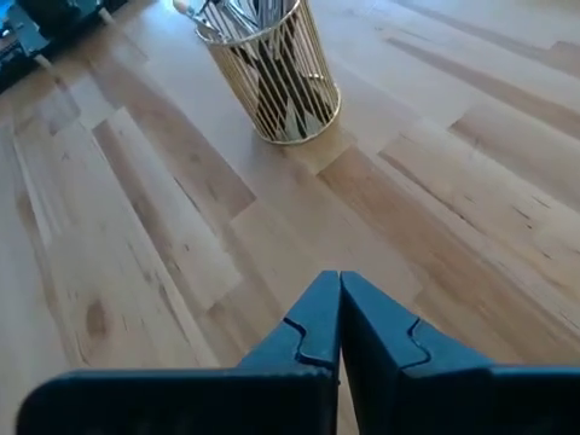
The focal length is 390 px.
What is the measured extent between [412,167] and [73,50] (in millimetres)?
522

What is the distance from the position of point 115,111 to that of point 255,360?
444 millimetres

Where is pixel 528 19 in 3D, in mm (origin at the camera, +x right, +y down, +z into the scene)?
(189, -157, 300)

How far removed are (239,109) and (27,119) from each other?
0.312m

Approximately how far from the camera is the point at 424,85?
30.3cm

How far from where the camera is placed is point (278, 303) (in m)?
0.253

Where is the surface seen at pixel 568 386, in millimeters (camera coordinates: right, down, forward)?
(25, 15, 33)

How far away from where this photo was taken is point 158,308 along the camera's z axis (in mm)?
283

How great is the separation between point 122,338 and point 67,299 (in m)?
0.074

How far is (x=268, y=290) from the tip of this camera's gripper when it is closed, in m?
0.158

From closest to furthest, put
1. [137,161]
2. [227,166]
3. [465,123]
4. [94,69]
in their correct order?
[465,123] < [227,166] < [137,161] < [94,69]

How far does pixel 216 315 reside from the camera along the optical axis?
264 mm

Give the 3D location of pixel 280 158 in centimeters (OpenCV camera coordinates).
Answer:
(-0.7, -4.7, 31.6)

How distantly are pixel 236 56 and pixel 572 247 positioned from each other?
0.232 metres

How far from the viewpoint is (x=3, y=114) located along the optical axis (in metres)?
0.527

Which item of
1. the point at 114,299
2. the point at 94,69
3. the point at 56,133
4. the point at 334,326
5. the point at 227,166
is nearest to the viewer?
the point at 334,326

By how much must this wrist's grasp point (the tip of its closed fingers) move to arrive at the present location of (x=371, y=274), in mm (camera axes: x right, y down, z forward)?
(35, 16, 132)

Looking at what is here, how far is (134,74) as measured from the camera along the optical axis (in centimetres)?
46.5

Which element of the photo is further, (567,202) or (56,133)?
(56,133)

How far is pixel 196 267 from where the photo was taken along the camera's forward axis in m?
0.290

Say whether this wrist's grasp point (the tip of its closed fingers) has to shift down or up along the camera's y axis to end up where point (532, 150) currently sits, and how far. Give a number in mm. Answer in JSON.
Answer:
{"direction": "up", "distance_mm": 62}

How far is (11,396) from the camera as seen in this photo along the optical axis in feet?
0.946

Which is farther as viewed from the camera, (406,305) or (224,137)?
(224,137)

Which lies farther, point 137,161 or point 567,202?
point 137,161

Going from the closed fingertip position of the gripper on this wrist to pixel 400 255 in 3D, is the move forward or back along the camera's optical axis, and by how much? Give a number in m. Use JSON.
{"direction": "forward", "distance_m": 0.132}

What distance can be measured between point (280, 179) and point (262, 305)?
0.328 feet

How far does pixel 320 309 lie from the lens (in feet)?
0.258
